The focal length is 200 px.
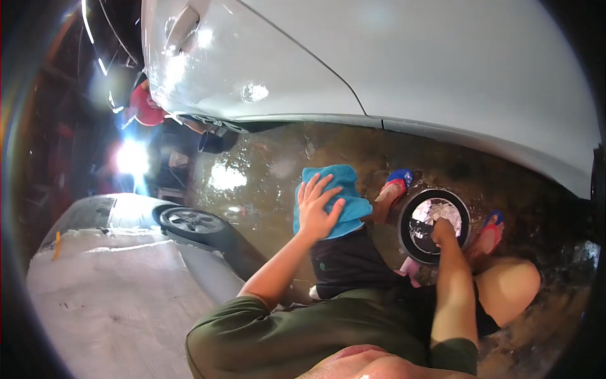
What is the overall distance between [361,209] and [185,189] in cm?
272.5

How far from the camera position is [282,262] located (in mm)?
431

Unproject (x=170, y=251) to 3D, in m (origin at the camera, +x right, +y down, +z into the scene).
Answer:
(-0.651, 0.272, 0.713)

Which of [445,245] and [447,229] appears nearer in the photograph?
[445,245]

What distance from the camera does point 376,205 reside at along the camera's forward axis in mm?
791

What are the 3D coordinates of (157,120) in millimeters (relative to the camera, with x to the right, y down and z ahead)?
(-1562, -741, 1432)

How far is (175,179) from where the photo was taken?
2.368 metres

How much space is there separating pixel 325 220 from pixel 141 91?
1904mm

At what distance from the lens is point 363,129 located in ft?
3.287

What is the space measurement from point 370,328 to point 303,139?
115.6cm

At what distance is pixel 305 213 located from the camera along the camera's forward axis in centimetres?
47.2

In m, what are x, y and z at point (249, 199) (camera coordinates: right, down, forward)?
(-0.483, 0.054, 1.508)

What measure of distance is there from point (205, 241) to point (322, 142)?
1058 millimetres

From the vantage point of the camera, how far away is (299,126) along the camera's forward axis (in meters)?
1.256

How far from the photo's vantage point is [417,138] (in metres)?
0.776

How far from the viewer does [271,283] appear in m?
0.406

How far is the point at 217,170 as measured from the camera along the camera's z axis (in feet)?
6.208

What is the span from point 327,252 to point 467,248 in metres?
0.612

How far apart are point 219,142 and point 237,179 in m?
0.660
